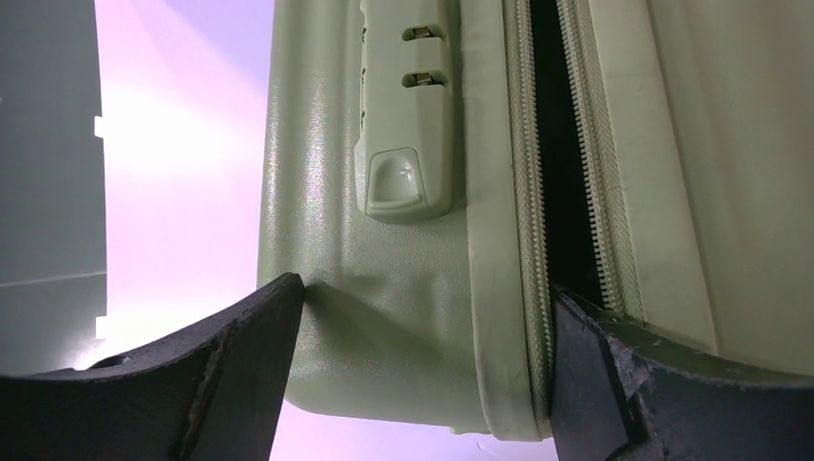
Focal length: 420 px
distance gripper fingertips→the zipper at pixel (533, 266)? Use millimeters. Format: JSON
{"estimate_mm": 48}

